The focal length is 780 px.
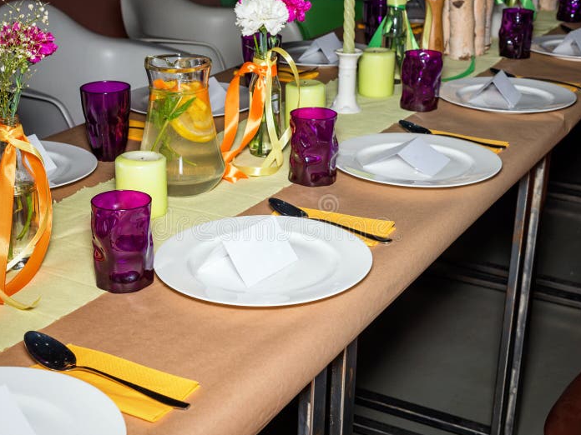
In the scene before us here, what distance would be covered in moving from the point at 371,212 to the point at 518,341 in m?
0.83

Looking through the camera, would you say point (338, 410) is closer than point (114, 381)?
No

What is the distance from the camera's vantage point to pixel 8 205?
879 millimetres

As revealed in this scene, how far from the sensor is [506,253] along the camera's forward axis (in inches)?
108

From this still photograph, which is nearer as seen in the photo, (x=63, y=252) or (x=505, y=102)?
(x=63, y=252)

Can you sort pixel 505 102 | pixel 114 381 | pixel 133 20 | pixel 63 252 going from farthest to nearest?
pixel 133 20
pixel 505 102
pixel 63 252
pixel 114 381

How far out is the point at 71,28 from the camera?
2.32m

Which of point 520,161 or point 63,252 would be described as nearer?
point 63,252

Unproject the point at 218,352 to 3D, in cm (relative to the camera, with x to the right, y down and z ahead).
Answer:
(-7, 13, 75)

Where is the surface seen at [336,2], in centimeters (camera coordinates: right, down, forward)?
(23, -107, 391)

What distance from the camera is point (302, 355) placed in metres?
0.78

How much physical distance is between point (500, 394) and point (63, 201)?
109cm

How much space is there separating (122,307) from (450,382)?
144 cm

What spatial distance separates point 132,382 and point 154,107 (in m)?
0.51

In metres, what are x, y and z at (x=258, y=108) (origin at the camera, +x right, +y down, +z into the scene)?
(-0.05, -0.18, 1.28)

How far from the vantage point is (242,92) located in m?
1.65

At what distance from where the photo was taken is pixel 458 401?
2.02 metres

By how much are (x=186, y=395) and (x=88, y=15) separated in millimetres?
3245

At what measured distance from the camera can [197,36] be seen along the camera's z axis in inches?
125

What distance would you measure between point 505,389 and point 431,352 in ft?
1.56

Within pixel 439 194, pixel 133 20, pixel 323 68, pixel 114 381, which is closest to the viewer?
pixel 114 381

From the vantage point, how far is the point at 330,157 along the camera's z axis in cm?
118

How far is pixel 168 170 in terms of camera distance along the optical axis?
113 centimetres
